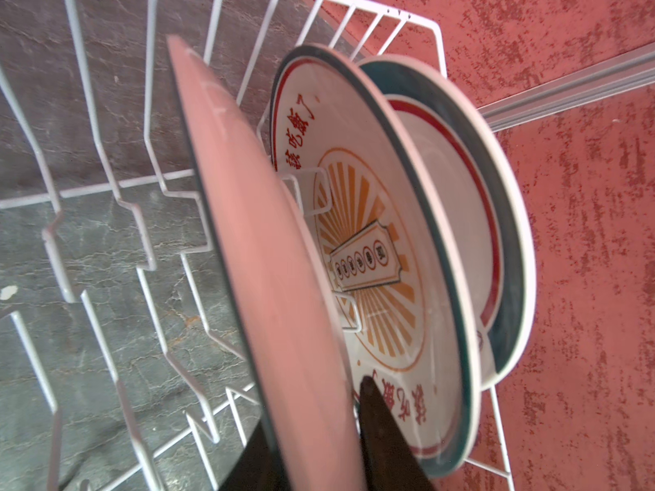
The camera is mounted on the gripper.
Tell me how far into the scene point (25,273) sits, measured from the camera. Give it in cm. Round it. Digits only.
14
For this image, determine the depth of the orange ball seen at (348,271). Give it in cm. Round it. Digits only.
No orange ball visible
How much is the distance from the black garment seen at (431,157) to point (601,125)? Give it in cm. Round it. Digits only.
Not in frame
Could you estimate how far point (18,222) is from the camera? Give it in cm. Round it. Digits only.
14
